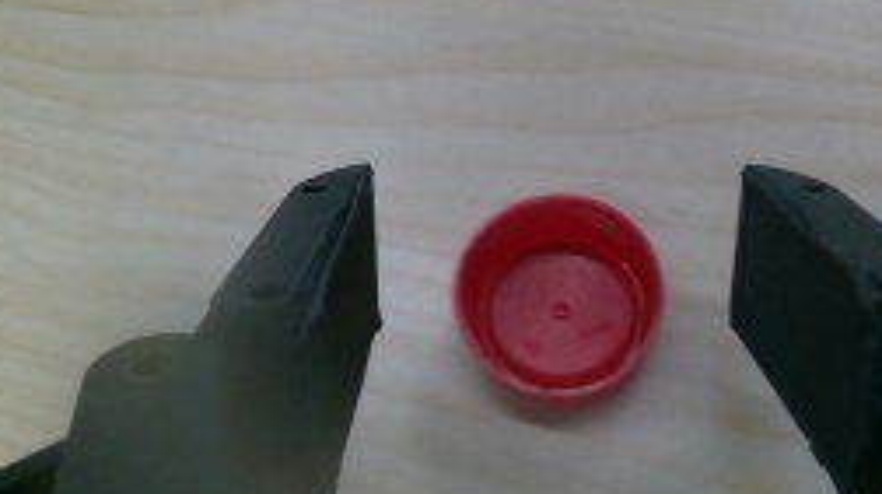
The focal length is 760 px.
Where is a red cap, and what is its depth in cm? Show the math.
Location: (558, 271)
Edges: (456, 299), (659, 299)
Apparent span = 659 - 456 = 203 px
Real span: about 3.3 cm
Depth = focal length * real span / apparent span = 760 * 3.3 / 203 = 12.4 cm
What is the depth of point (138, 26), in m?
0.17
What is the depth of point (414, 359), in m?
0.13
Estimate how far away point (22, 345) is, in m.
0.14
